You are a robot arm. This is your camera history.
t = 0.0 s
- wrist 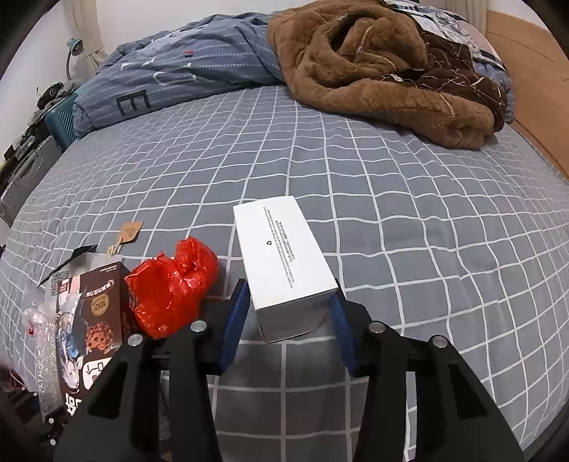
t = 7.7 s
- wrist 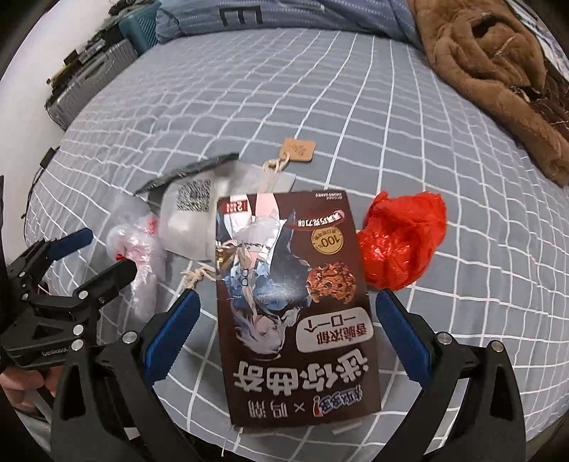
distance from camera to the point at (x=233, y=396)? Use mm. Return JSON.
{"value_mm": 97}

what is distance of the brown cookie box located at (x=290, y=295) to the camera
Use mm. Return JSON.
{"value_mm": 118}

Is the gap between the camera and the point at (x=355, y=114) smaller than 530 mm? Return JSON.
{"value": true}

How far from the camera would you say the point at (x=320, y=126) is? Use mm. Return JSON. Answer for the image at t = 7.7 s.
{"value_mm": 240}

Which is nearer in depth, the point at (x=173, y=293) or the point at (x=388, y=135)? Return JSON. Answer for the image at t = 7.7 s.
{"value": "point at (x=173, y=293)"}

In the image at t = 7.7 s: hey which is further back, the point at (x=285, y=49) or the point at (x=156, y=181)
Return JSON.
{"value": "point at (x=285, y=49)"}

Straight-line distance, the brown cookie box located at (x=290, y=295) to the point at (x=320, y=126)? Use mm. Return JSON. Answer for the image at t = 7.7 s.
{"value_mm": 206}

